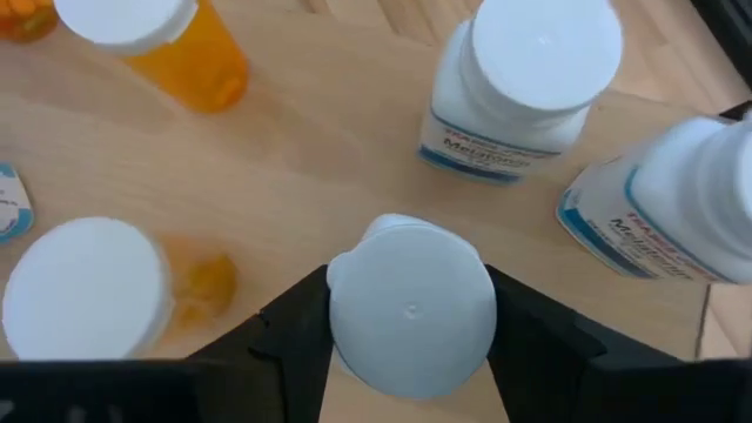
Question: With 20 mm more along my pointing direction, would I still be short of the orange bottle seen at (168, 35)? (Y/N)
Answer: Y.

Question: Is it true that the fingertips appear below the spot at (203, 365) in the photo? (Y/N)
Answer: N.

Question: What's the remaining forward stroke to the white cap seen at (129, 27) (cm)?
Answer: 3.7 cm in the pointing direction.

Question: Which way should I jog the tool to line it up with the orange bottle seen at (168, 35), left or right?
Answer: I'd say left.

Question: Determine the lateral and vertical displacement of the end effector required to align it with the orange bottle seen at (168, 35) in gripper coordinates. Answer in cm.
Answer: It's 7.8 cm left and 6.7 cm up in the gripper's frame.

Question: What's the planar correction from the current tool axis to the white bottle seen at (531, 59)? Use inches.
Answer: Aligning the claw with the white bottle seen at (531, 59) in the tool frame takes 1.2 in right and 2.3 in up.

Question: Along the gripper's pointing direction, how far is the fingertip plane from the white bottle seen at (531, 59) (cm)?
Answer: Approx. 1.0 cm.

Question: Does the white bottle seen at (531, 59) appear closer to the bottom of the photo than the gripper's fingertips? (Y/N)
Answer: N.

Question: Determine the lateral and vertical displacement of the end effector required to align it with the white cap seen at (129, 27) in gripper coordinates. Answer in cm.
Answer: In the gripper's own frame, pointing the fingers straight at the white cap seen at (129, 27) calls for a shift of 8.8 cm left and 6.9 cm up.

